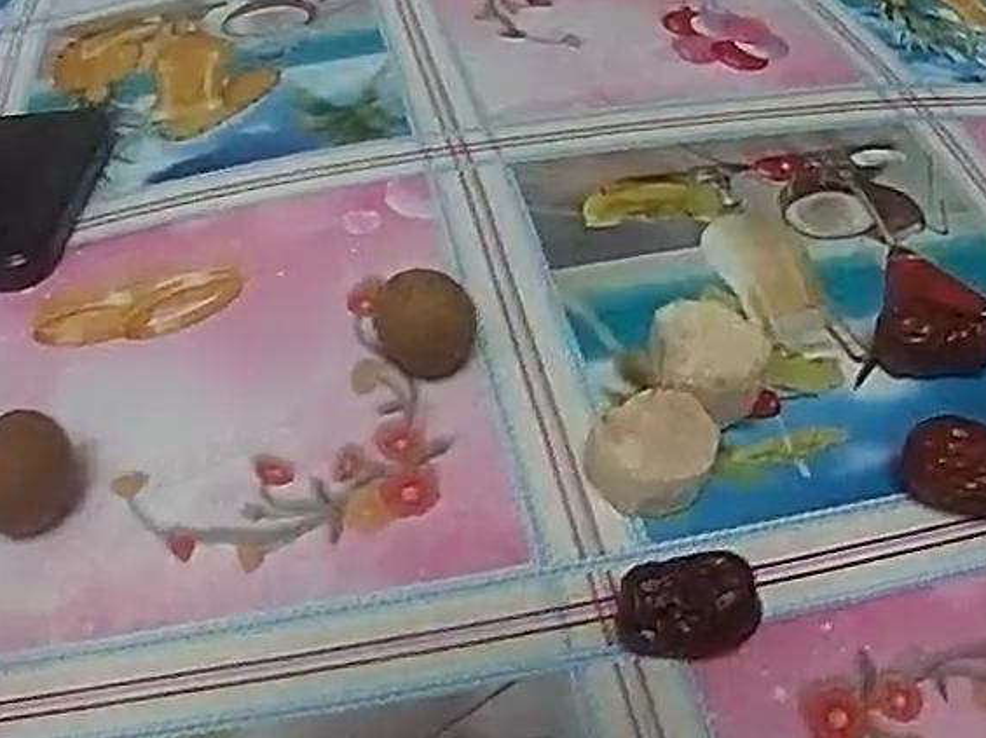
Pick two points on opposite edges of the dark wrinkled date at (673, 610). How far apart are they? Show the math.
Actual size: about 2.5 cm
Edges: (616, 620), (757, 596)
Size in pixels = sqrt((757 - 616)^2 + (620 - 596)^2) = 143 px
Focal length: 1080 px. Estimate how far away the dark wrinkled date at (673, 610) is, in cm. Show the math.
Depth = focal length * actual size / size in pixels = 1080 * 2.5 / 143 = 18.9 cm
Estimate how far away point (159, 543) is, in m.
0.22
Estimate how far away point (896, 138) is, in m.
0.28
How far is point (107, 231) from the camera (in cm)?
28.1
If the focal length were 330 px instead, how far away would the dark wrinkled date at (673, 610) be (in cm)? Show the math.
Depth = focal length * actual size / size in pixels = 330 * 2.5 / 143 = 5.8 cm
